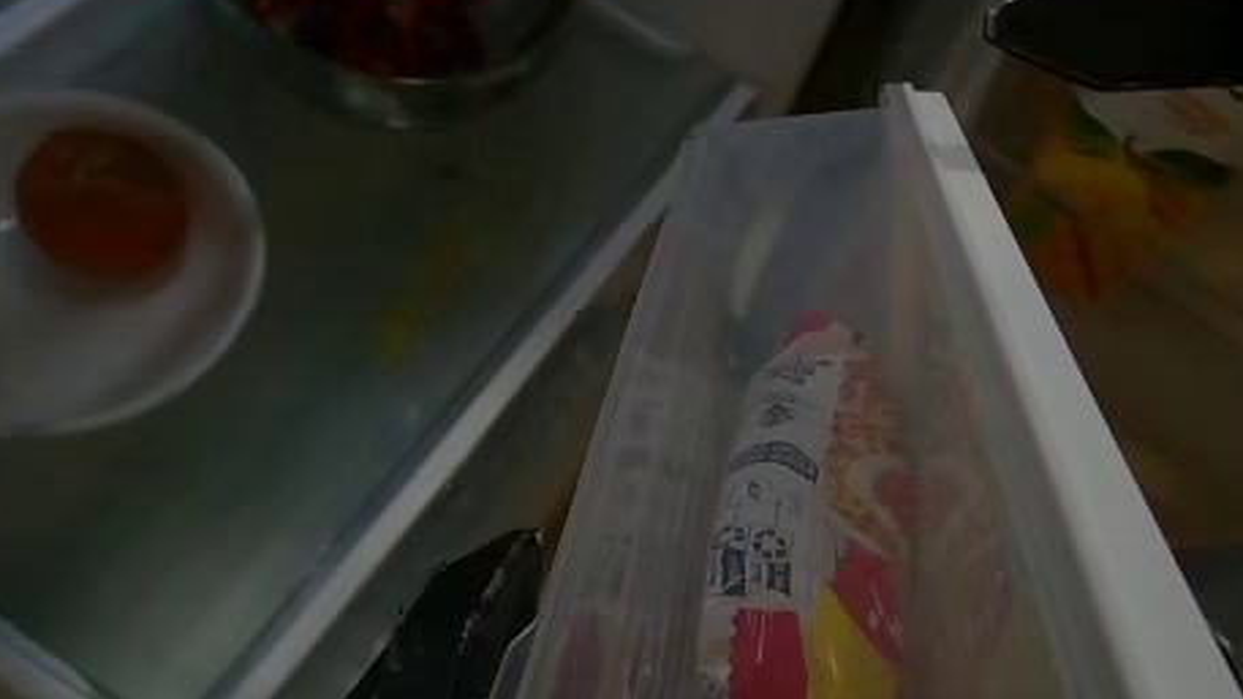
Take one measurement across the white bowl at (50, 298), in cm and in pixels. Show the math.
Real span ~ 13.8 cm
Opposite edges: (50, 93), (50, 431)
Apparent span = 431 - 93 = 338 px
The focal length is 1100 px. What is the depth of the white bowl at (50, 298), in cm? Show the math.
Distance = focal length * real span / apparent span = 1100 * 13.8 / 338 = 44.9 cm
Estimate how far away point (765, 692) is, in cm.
8.2
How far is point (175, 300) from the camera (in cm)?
45.9
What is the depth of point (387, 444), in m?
0.495
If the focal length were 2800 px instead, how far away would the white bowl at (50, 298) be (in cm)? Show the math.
Distance = focal length * real span / apparent span = 2800 * 13.8 / 338 = 114.3 cm
